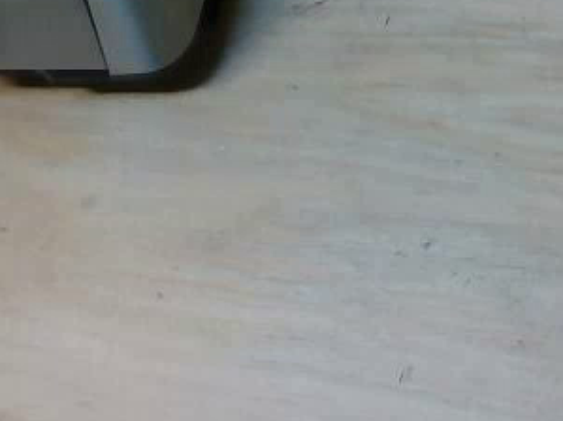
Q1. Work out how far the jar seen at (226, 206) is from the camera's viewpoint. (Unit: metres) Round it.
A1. not visible

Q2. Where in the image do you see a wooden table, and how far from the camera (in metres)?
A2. (450, 250), 0.31 metres

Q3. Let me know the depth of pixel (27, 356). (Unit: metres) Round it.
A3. 0.33 metres

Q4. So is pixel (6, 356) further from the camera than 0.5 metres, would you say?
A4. nope

